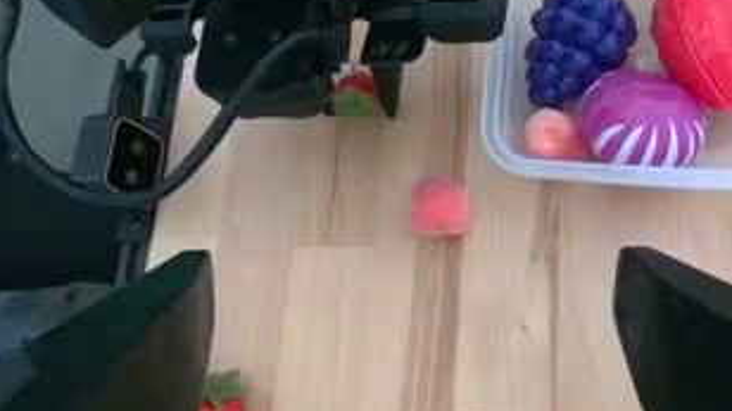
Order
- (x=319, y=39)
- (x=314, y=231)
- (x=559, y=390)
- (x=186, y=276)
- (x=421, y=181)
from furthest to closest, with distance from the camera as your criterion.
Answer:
(x=314, y=231), (x=421, y=181), (x=559, y=390), (x=319, y=39), (x=186, y=276)

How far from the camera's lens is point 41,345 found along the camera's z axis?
0.076m

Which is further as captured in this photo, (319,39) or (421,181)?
(421,181)

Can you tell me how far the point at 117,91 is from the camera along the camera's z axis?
1.455 feet

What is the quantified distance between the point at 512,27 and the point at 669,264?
299 millimetres

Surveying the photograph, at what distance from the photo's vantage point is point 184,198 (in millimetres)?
454

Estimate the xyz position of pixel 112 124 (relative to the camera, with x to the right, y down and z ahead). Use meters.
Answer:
(-0.142, -0.045, 0.422)

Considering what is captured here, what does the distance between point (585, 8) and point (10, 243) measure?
0.712 metres

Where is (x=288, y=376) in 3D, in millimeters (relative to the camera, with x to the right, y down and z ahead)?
(-41, 88, 405)

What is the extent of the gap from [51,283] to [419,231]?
0.648 m

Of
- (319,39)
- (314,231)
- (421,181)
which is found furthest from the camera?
(314,231)

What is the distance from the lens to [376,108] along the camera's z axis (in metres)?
0.422

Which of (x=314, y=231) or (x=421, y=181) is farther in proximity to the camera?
(x=314, y=231)

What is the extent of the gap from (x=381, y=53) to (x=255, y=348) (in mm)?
171

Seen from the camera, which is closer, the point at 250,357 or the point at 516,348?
the point at 516,348

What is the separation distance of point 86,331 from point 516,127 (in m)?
0.340

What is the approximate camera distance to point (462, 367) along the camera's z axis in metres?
0.380

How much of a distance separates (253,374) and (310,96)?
0.168 metres

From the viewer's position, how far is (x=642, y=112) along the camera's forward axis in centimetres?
33.5

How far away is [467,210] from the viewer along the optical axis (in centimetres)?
38.8

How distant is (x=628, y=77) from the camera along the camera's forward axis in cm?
34.9

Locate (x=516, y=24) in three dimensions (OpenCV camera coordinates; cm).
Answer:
(7.6, -9.2, 38.8)

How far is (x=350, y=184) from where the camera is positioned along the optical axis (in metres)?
0.424
